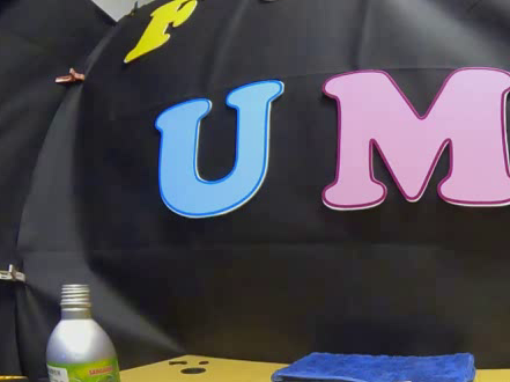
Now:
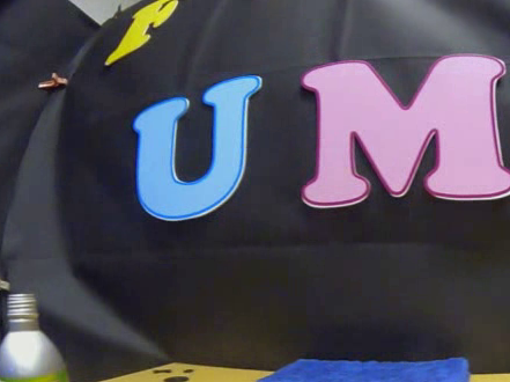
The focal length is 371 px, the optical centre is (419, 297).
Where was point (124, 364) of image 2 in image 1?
[140, 355]
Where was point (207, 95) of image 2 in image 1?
[230, 98]
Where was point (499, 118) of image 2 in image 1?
[508, 130]
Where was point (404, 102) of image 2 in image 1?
[420, 112]
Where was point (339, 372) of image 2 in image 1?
[353, 364]
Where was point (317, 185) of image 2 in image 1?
[336, 188]
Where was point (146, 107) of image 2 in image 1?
[168, 106]
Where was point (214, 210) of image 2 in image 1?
[236, 208]
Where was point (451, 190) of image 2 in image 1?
[462, 196]
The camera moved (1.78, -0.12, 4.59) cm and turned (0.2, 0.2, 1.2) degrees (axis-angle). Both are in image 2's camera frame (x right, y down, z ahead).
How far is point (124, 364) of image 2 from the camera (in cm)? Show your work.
Same point in image 1: (140, 355)
Lens distortion: too large to triangulate
Estimated depth ≈ 65.2 cm
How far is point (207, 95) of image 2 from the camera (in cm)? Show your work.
Same point in image 1: (230, 98)
Lens distortion: too large to triangulate
Estimated depth ≈ 53.7 cm
